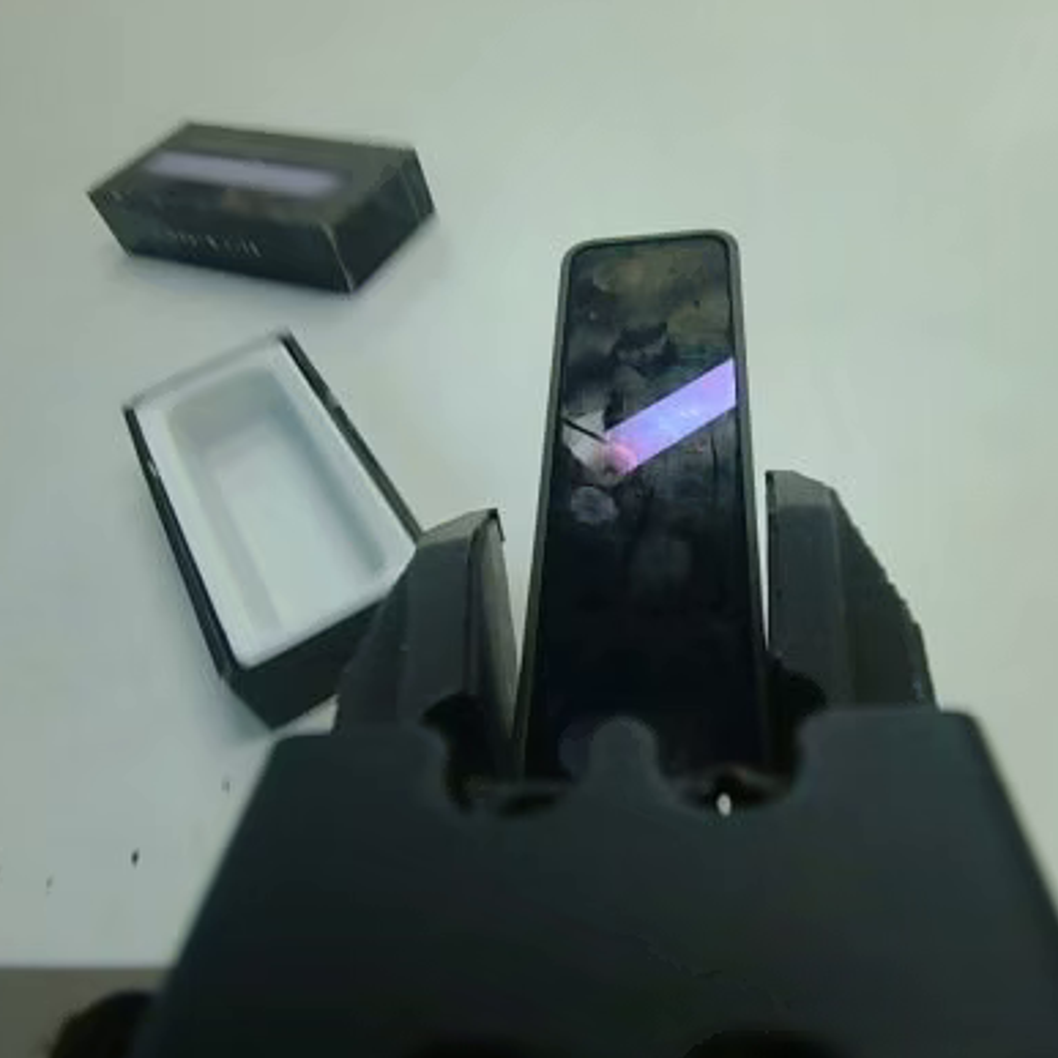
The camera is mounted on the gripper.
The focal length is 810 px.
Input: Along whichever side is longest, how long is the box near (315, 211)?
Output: around 12.0 cm
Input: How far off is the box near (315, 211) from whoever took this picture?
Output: around 26.3 cm
